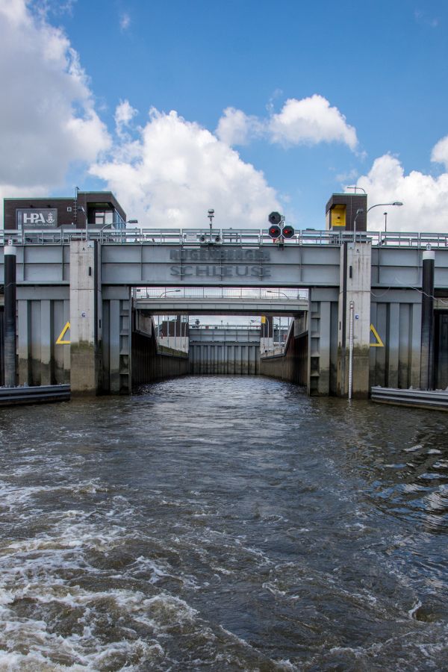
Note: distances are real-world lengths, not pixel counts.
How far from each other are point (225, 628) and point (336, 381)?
2617 centimetres

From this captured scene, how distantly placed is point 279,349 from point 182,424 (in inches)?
2268

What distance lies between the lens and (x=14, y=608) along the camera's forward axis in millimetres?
5859

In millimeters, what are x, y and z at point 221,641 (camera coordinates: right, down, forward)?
(-27, 3177, 5277)

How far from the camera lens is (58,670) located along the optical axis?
15.8ft

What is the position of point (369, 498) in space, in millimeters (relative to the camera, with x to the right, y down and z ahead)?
(2899, 3225, 10086)

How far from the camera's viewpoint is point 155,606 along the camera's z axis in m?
5.93

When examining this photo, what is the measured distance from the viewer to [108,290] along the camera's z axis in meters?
31.2

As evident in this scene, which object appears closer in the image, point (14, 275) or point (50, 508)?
point (50, 508)

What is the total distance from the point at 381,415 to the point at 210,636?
19.1m

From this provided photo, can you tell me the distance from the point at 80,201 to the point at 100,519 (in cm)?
5852

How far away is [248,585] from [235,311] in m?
53.5

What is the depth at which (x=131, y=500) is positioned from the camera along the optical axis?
9742 millimetres

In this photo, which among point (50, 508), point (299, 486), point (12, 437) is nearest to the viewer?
point (50, 508)

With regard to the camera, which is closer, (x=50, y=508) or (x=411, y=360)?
(x=50, y=508)

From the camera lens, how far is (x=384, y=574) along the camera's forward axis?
677 cm

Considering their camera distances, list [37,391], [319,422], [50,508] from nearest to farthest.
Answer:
1. [50,508]
2. [319,422]
3. [37,391]

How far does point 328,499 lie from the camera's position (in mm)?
9922

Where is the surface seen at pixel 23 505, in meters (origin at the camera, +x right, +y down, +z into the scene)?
(-3.69, 3.13, 9.34)

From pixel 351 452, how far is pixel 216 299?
40.3 meters

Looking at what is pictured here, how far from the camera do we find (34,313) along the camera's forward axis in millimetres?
31438

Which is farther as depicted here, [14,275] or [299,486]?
[14,275]

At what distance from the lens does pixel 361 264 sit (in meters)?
29.7
